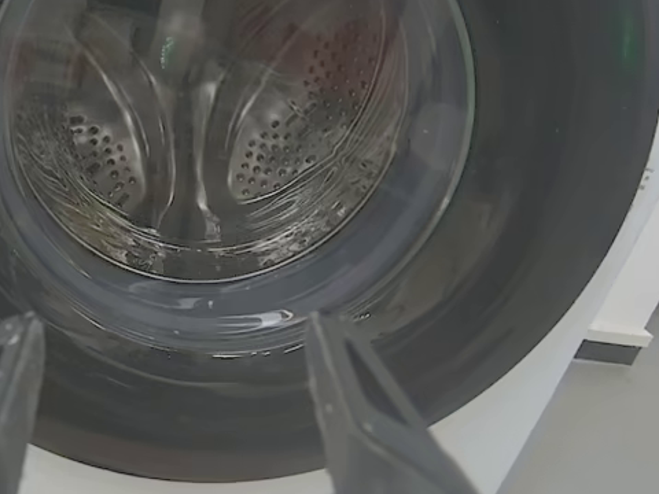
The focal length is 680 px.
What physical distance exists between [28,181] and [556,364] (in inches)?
16.60

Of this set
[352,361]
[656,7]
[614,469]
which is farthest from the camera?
[614,469]

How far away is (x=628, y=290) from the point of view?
1352 mm

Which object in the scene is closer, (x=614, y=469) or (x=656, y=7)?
(x=656, y=7)

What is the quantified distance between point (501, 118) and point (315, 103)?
0.123m

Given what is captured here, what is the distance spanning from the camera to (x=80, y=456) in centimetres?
45.8

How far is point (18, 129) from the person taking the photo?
0.414 meters

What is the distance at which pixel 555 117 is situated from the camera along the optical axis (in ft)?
1.415

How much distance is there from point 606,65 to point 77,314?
359mm

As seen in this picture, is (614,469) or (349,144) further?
(614,469)

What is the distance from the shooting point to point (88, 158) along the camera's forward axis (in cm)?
45.0

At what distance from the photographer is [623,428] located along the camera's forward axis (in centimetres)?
119.3

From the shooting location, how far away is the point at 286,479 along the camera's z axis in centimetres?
55.8

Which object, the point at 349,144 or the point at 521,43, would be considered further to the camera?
the point at 349,144

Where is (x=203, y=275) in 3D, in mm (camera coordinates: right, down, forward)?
(-98, 22, 514)

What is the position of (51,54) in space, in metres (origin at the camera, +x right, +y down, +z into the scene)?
(-0.173, -0.122, 0.403)

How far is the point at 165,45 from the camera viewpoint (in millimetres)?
432

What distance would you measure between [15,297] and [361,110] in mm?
270

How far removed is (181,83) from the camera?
449 millimetres

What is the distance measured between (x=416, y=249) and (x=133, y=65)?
9.00 inches

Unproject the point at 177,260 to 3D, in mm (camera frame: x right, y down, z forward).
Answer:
(-116, 10, 506)

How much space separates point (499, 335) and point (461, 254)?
6.3 cm

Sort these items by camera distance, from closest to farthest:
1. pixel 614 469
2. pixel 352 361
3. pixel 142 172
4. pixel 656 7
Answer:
1. pixel 352 361
2. pixel 656 7
3. pixel 142 172
4. pixel 614 469
